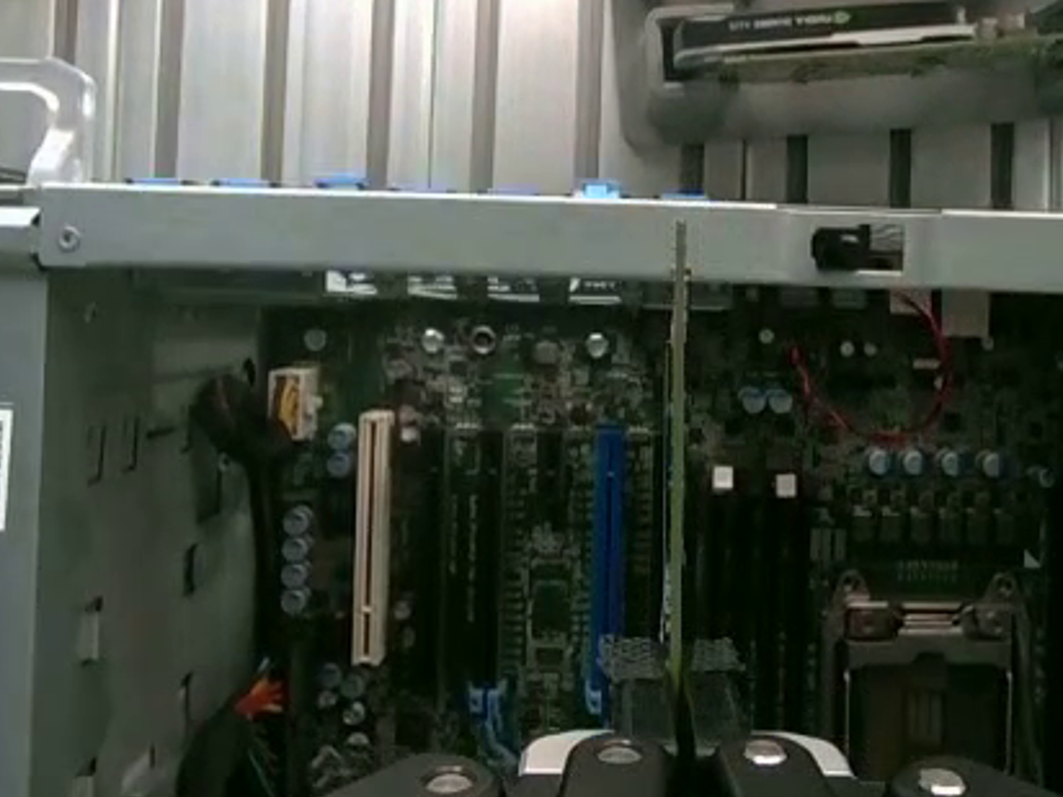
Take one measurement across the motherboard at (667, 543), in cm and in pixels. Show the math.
Actual size ≈ 27.8 cm
Endpoints: (265, 547), (1042, 541)
Size in the image = sqrt((1042 - 265)^2 + (547 - 541)^2) = 777 px
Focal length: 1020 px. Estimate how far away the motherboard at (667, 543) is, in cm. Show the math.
Distance = focal length * actual size / size in the image = 1020 * 27.8 / 777 = 36.5 cm
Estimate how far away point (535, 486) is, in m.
0.363
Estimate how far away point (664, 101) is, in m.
0.363
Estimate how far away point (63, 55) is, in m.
0.378
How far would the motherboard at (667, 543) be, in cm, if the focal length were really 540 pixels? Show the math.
Distance = focal length * actual size / size in the image = 540 * 27.8 / 777 = 19.3 cm
